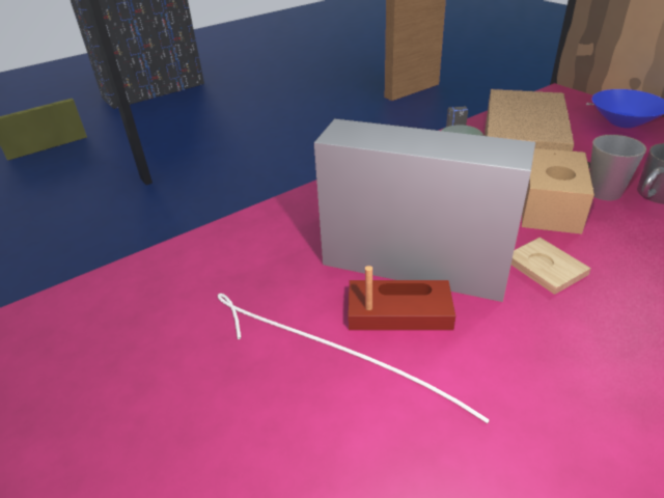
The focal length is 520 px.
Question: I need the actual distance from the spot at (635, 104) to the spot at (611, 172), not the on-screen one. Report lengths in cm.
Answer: approx. 38 centimeters

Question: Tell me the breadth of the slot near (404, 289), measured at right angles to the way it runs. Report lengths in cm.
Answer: approx. 2 centimeters

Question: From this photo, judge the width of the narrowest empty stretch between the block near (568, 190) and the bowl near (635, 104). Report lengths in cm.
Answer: approx. 24 centimeters

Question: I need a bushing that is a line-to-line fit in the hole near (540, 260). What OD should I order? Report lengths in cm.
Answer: approx. 3 centimeters

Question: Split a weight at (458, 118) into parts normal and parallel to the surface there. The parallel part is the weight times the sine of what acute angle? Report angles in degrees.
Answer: approx. 90 deg

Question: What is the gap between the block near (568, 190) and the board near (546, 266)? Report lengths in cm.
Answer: approx. 4 centimeters

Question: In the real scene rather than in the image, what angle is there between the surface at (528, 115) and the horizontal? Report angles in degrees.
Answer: approx. 0 deg

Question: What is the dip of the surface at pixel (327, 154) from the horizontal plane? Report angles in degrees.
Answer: approx. 90 deg

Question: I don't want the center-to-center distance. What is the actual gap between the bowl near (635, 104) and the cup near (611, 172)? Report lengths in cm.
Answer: approx. 19 centimeters

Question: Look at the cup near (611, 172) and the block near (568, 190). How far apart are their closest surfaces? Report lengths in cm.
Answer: approx. 1 centimeter

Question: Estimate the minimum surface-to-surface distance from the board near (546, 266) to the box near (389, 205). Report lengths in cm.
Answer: approx. 1 centimeter

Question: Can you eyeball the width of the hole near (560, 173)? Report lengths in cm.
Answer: approx. 4 centimeters

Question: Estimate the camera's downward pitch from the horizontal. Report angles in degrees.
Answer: approx. 38 deg

